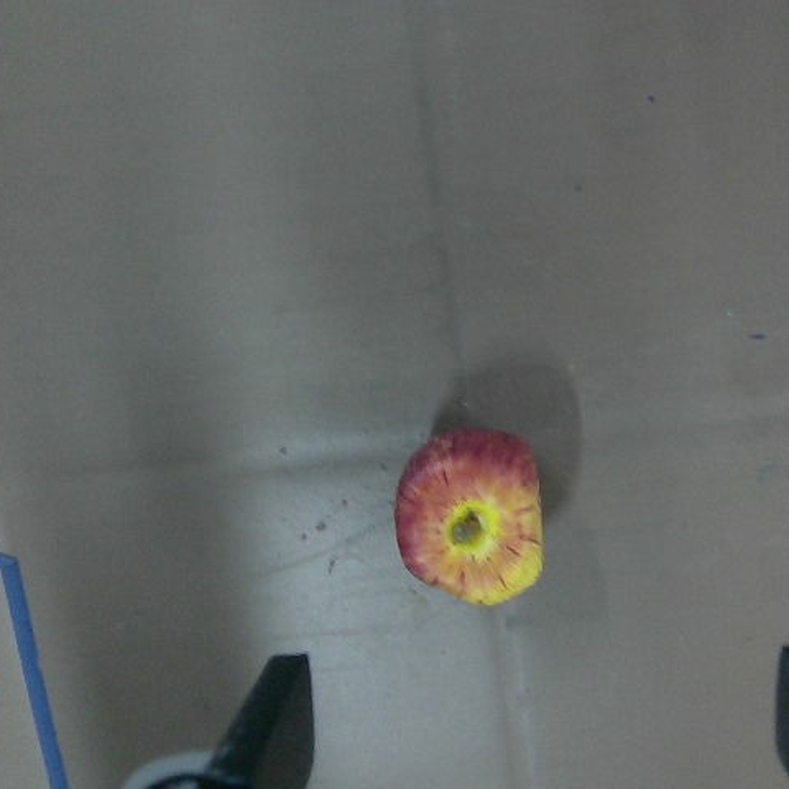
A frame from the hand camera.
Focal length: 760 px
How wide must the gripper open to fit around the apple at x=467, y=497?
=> about 5.6 centimeters
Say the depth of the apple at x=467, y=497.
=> about 29.3 centimeters
